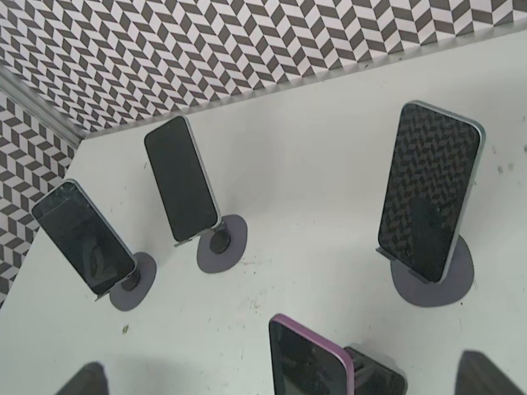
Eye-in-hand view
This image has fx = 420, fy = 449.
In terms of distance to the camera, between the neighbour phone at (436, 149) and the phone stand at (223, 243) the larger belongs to the phone stand.
